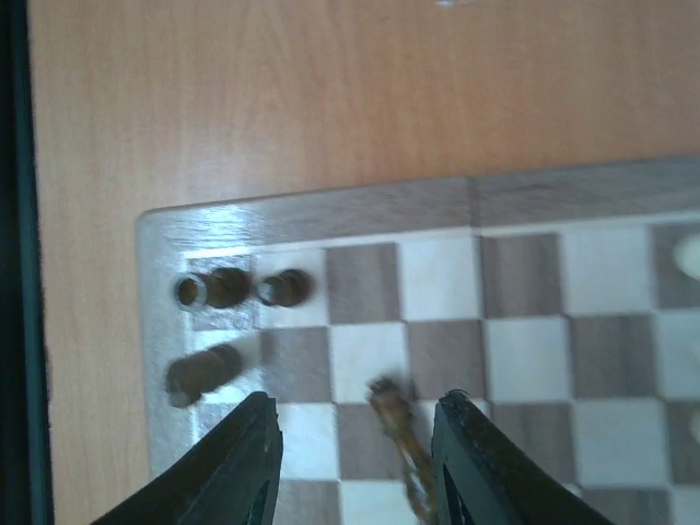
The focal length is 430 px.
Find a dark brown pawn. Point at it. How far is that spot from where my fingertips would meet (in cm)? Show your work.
Where the fingertips would meet: at (355, 413), depth ≈ 9.5 cm
Dark brown pawn: at (195, 374), depth ≈ 14.6 cm
Ahead = object depth - fingertip depth = 14.6 - 9.5 = 5.1 cm
Right of the fingertips ≈ -5.4 cm
Down from the fingertips ≈ 0.5 cm
Total distance = sqrt(ahead^2 + right^2 + down^2) = sqrt(5.1^2 + (-5.4)^2 + 0.5^2) = 7.4 cm
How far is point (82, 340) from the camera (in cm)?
21.8
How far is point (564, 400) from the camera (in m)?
0.153
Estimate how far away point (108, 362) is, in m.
0.215
